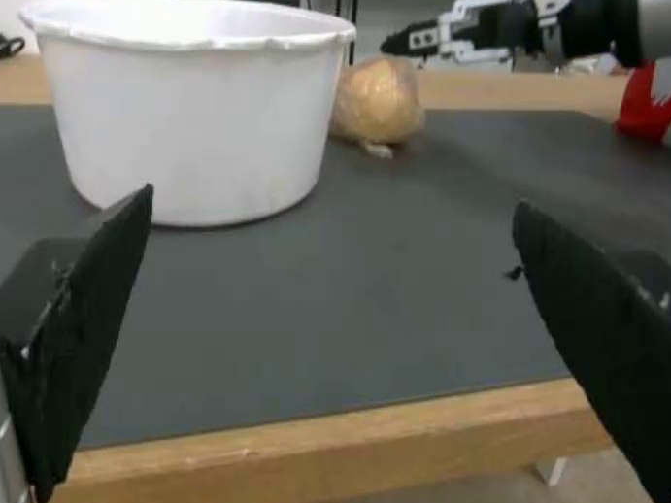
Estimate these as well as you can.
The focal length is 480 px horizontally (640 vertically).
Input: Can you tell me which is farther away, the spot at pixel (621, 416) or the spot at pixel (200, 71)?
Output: spot at pixel (200, 71)
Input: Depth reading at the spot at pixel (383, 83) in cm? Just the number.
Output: 45.8
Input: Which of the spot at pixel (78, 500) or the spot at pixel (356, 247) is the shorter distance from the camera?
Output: spot at pixel (78, 500)
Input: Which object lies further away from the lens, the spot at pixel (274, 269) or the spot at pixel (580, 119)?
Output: spot at pixel (580, 119)
